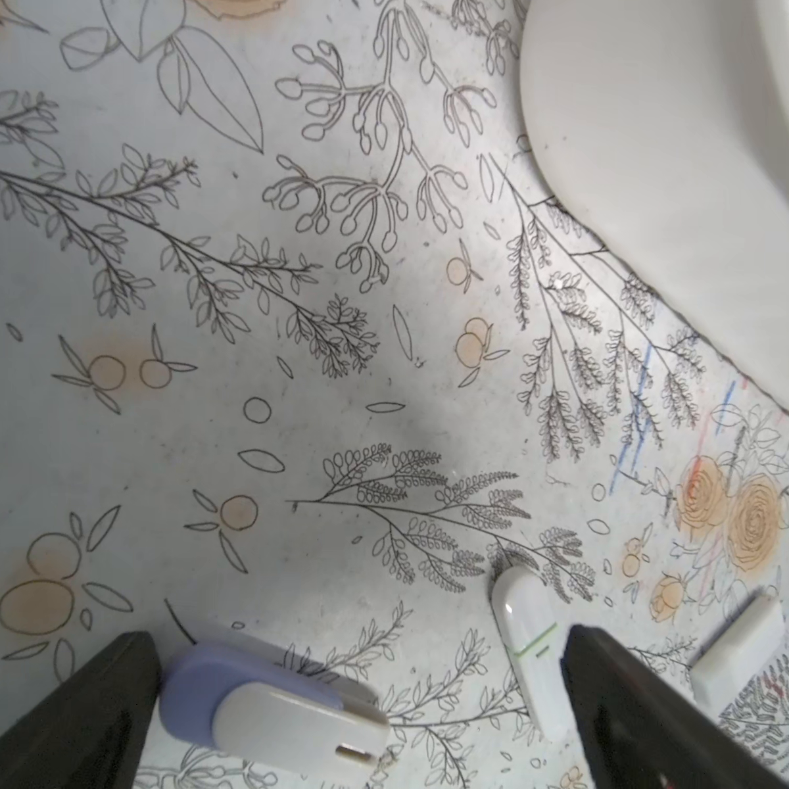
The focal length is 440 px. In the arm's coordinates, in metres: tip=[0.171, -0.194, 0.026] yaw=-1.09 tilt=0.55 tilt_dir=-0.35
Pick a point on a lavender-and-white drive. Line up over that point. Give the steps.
Lavender-and-white drive: at (260, 709)
Spot straight below the gripper: (321, 602)
Offset right in the image ≈ -0.016 m
Offset up in the image ≈ -0.019 m
Image right, in the arm's axes = (cos(yaw), sin(yaw)) = (cos(-1.09), sin(-1.09)) = (0.462, -0.887)
Image up, in the arm's axes = (-sin(yaw), cos(yaw)) = (0.887, 0.462)
Move = offset right × image right + offset up × image up = -0.016 × (0.462, -0.887) + (-0.019) × (0.887, 0.462) = (-0.024, 0.005) m
Goal = tip + move = (0.171, -0.194) + (-0.024, 0.005) = (0.147, -0.189) m
Distance to move = √((-0.024)² + 0.005²) = 0.025 m
Lined up already (within 0.02 m)? 0.025 ≥ 0.02, so no
